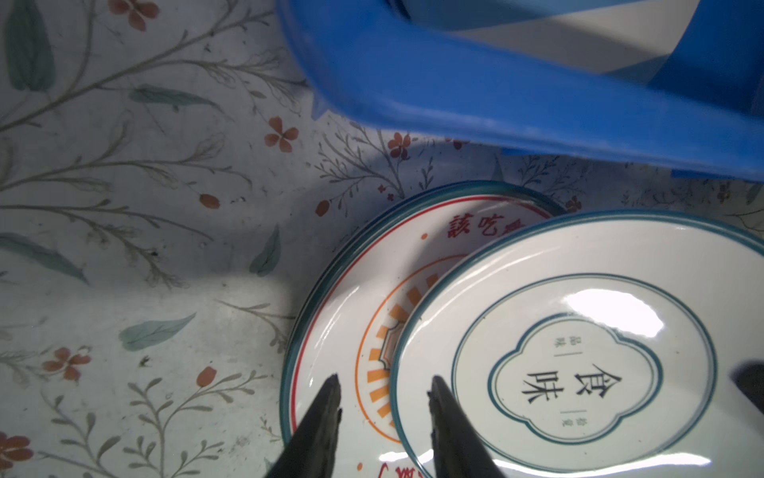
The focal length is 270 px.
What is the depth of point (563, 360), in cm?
14.6
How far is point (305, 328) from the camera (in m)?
0.116
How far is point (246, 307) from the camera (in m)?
0.136
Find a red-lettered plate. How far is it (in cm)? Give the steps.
Location: (343, 310)
Opposite edges: (342, 424), (478, 181)
Size in the image = sqrt((478 - 342)**2 + (424 - 181)**2) = 278 px
True size ~ 14.2 cm
Depth = focal length * true size / size in the image = 270 * 14.2 / 278 = 13.8 cm
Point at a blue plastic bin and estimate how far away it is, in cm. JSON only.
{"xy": [496, 102], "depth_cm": 4.5}
